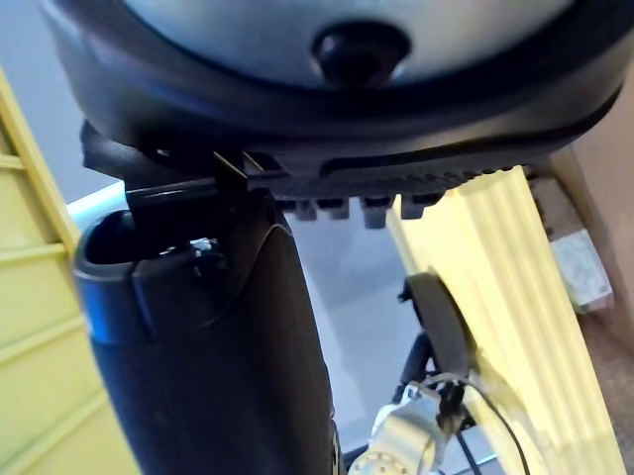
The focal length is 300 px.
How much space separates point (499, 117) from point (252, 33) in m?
0.04

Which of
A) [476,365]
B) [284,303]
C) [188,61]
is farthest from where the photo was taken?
[476,365]

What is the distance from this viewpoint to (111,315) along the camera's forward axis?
0.174 feet

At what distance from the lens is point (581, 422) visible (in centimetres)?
23.9

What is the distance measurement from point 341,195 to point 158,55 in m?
0.05

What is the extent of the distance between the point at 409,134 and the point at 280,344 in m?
0.05

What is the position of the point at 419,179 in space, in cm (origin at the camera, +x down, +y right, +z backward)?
(-1.4, 2.2, -6.9)

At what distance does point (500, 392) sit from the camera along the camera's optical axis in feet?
1.04

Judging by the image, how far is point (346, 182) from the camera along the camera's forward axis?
2.76 inches

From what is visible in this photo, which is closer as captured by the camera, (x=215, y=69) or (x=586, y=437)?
(x=215, y=69)

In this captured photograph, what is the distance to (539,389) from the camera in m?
0.23

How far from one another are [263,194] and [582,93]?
6.5 cm

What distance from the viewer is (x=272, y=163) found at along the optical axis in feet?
0.20

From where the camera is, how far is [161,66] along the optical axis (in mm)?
49

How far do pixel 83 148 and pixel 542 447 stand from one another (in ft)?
1.17

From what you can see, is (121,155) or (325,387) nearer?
(121,155)

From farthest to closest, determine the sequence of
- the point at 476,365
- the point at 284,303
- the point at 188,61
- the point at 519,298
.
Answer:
the point at 476,365 → the point at 519,298 → the point at 284,303 → the point at 188,61

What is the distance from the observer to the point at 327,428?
87mm

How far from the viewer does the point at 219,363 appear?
0.06 metres

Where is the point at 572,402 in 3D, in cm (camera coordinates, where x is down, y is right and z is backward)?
(12.7, 19.7, -23.3)

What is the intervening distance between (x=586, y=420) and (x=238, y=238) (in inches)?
12.93

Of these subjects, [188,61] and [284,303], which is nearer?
[188,61]

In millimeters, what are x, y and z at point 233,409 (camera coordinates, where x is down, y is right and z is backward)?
(34, -18, -60)
